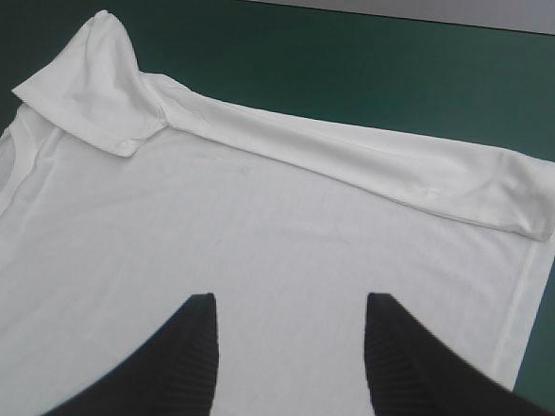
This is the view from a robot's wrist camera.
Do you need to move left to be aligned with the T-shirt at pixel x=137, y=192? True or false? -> True.
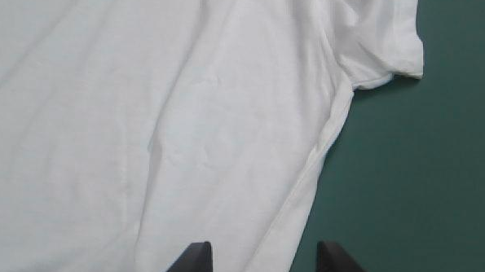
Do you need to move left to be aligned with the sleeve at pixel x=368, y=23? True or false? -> False.
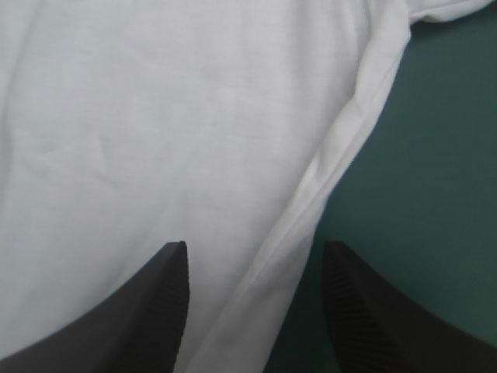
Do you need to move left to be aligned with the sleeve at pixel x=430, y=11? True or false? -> False.
